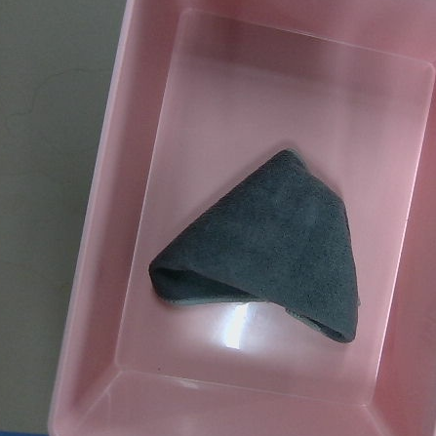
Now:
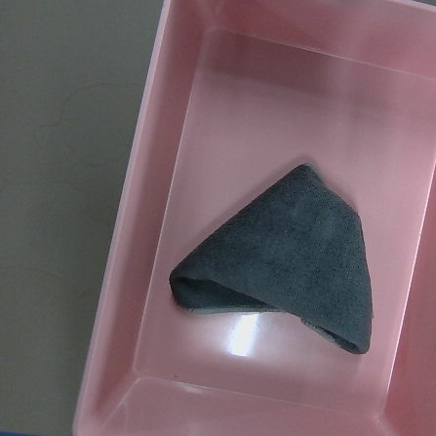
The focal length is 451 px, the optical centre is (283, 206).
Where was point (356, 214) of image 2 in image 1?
[340, 199]
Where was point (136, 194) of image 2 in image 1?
[107, 182]
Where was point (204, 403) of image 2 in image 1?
[188, 396]
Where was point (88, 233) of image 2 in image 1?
[64, 225]
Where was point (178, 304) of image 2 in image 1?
[159, 296]
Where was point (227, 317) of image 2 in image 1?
[211, 308]
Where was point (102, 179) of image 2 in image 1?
[78, 169]
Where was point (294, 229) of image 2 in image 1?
[276, 217]
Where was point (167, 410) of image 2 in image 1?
[149, 404]
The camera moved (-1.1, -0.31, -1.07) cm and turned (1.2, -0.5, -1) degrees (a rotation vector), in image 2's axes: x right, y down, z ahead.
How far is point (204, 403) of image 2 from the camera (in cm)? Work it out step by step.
Match in image 1: (188, 396)
Lens distortion: small
With the camera's turn undone = (188, 396) rotated by (-1.2, 0.5, 1) degrees = (188, 405)
Disparity in x = 188 - 204 = -16 px
Pixels from centre = 188 - 283 = -95 px
Depth = (focal length * move right - pixels from centre * move ahead) / disparity = (451 * (-1.1) - (-95) * (-1.07)) / (-16) = (-496.1 - 101.65) / (-16) = -597.75 / (-16) = 37.4 cm
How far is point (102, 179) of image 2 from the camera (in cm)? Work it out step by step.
Match in image 1: (78, 169)
Lens distortion: small
With the camera's turn undone = (78, 169) rotated by (-1.2, 0.5, 1) degrees = (84, 175)
Disparity in x = 84 - 102 = -18 px
Pixels from centre = 84 - 283 = -199 px
Depth = (focal length * move right - pixels from centre * move ahead) / disparity = (451 * (-1.1) - (-199) * (-1.07)) / (-18) = (-496.1 - 212.93) / (-18) = -709.03 / (-18) = 39.4 cm
